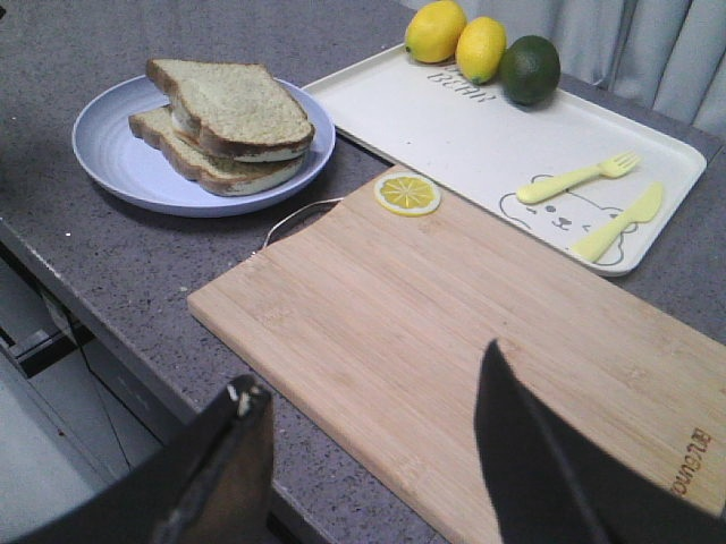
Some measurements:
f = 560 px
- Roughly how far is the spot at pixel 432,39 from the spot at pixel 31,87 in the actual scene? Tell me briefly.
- Best guess: 442 mm.
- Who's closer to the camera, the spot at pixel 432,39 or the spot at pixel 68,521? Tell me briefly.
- The spot at pixel 68,521, it seems.
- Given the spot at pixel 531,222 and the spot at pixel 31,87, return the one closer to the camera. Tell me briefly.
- Should be the spot at pixel 531,222.
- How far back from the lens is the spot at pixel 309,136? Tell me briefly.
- About 487 mm from the camera.
